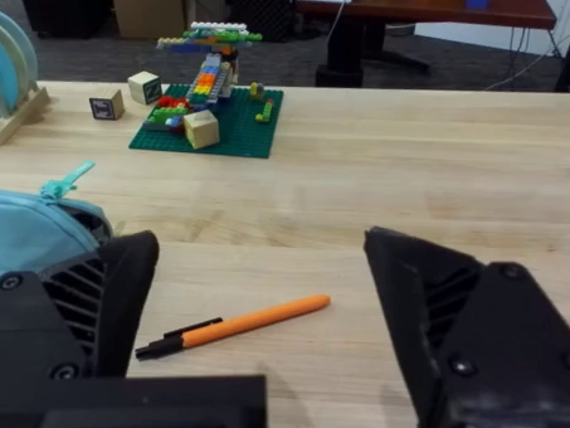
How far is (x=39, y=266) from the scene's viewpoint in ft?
1.047

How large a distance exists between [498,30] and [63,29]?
9.771 feet

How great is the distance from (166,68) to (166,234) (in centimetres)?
271.7

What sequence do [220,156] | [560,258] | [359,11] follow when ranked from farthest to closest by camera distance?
[359,11] > [220,156] > [560,258]

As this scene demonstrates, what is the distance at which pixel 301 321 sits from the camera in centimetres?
34.5

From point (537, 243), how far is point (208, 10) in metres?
3.229

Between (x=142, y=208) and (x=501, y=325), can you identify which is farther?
(x=142, y=208)

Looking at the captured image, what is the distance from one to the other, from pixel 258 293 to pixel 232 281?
0.083ft

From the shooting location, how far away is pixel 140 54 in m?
3.031

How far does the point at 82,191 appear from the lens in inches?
17.80

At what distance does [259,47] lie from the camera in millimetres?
3142

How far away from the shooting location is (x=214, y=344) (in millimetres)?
327

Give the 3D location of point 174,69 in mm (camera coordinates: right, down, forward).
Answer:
(-701, -912, 2858)

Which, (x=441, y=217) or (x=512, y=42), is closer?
(x=441, y=217)

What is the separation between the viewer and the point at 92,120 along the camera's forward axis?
0.560m

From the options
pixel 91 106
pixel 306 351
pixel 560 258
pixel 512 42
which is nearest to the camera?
pixel 306 351

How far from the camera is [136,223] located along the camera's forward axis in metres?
0.419

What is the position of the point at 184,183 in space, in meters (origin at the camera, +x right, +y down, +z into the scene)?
(-0.104, -0.032, 0.468)

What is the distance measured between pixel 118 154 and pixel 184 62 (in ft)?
8.688

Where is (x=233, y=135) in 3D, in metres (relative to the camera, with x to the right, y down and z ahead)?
(-0.061, -0.092, 0.535)

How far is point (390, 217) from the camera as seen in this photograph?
0.438 metres

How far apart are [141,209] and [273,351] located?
0.198 metres

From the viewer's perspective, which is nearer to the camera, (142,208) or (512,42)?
(142,208)
